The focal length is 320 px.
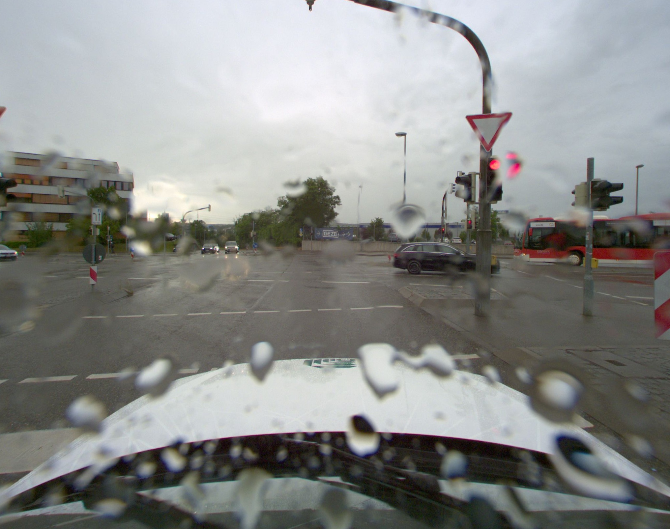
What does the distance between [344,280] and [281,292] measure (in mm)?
3296

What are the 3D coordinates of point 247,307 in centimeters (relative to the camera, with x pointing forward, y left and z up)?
(735, 200, -95)

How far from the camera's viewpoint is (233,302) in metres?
8.08

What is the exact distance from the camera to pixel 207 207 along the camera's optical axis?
41.1 m

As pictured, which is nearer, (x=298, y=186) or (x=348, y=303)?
(x=348, y=303)

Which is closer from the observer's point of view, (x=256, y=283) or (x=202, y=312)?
(x=202, y=312)

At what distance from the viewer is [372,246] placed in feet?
127

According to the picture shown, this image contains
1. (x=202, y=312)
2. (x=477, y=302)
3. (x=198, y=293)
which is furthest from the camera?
(x=198, y=293)

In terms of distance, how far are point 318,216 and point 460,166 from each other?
138 ft

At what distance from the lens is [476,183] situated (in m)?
6.45

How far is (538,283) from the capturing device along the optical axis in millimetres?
11863

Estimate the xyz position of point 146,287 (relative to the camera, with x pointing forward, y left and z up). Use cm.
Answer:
(1080, 643, -77)

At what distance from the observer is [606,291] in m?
3.08

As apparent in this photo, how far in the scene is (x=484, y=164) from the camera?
20.4ft

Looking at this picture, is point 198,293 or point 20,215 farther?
point 20,215

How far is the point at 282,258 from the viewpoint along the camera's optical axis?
2777cm

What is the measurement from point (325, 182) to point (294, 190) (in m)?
10.4

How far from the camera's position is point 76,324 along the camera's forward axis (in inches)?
331

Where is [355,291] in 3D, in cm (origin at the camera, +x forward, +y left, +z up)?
(940, -57, -75)

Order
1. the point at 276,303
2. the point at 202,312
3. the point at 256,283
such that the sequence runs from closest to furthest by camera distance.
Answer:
the point at 202,312, the point at 276,303, the point at 256,283

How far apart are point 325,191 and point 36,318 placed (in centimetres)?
4296

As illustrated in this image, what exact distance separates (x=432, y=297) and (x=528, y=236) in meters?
16.1

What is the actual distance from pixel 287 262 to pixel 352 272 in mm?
8943
